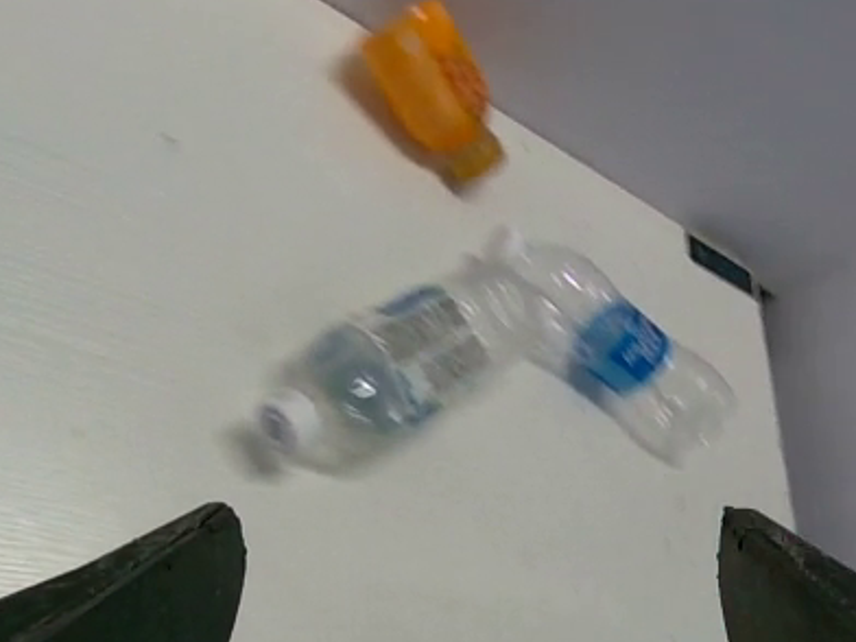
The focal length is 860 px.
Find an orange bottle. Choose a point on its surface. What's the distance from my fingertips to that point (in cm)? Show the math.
Where the fingertips would meet: pixel (476, 526), depth ≈ 14.9 cm
Orange bottle: pixel (424, 70), depth ≈ 54.3 cm
Ahead = object depth − fingertip depth = 54.3 − 14.9 = 39.4 cm
Right of the fingertips ≈ -4.7 cm
Down from the fingertips ≈ -24.5 cm
Total distance = √(ahead² + right² + down²) = √(39.4² + (-4.7)² + (-24.5)²) = 46.6 cm
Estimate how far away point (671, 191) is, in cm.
77.1
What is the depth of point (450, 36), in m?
0.547
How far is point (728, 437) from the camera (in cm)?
75.2
